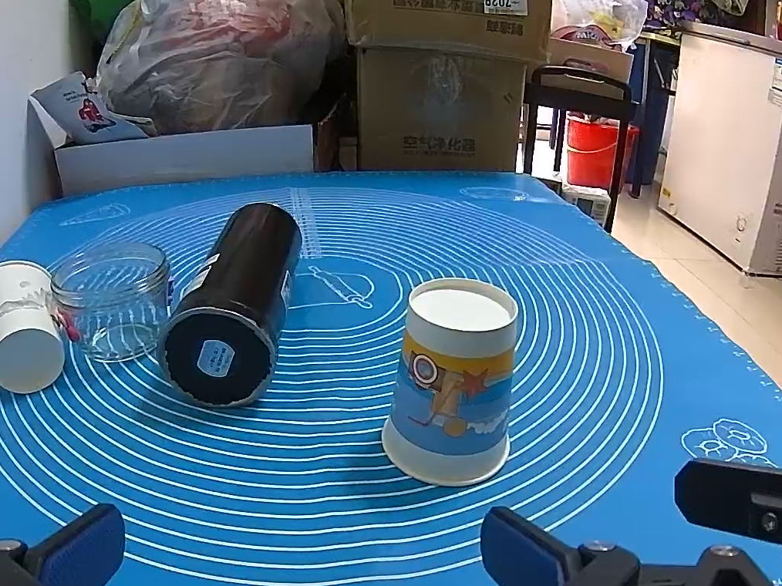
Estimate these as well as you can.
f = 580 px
camera-nearest of the paper cup seen at [447, 429] and the plastic bag seen at [216, 53]: The paper cup.
width of the paper cup seen at [447, 429]: 5.5 centimetres.
the black tumbler span across: 6.3 centimetres.
the paper cup seen at [447, 429] real-world length: 10.5 centimetres.
